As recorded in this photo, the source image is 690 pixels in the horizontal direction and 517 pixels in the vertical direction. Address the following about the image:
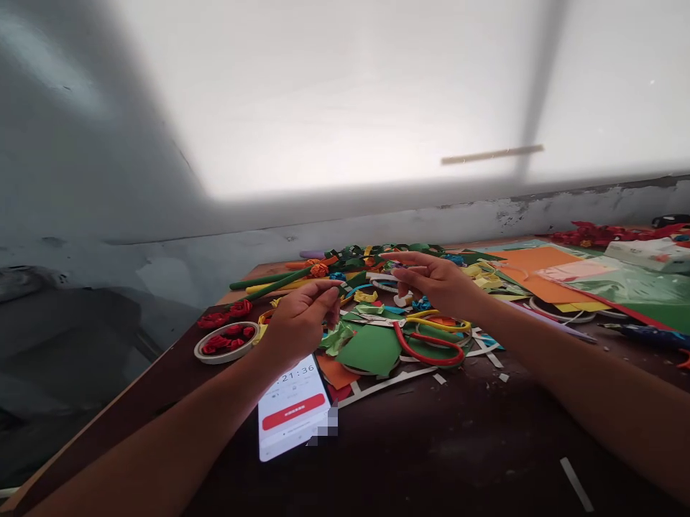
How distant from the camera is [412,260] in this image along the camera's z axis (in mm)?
282

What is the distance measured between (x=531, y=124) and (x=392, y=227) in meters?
0.518

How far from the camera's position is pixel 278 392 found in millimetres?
274

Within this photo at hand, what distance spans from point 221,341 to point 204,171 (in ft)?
1.873

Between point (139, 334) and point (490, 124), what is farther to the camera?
point (139, 334)

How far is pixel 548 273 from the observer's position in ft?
1.343

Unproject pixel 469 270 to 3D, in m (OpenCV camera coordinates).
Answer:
(0.249, 0.031, 0.417)

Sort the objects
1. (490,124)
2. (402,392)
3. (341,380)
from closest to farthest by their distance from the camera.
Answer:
(402,392)
(341,380)
(490,124)

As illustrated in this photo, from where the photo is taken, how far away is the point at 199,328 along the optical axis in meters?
0.440

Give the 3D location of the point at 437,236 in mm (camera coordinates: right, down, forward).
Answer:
(328, -105, 749)

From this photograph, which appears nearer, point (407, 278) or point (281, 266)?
point (407, 278)

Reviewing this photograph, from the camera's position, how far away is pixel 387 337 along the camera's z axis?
1.074ft

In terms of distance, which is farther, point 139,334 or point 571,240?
point 139,334

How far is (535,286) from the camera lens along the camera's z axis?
1.245ft

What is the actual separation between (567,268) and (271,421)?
60.7cm

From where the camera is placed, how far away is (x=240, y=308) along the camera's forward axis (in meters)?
0.463

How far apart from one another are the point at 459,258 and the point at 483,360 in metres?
0.268

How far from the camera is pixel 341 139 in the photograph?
590 mm

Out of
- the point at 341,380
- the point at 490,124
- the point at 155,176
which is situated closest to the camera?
the point at 341,380

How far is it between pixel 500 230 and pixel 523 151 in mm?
321

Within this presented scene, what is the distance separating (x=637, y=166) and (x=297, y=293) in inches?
43.57

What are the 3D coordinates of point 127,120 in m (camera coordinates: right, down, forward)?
(-0.484, -0.415, 0.585)

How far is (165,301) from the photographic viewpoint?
92.2cm
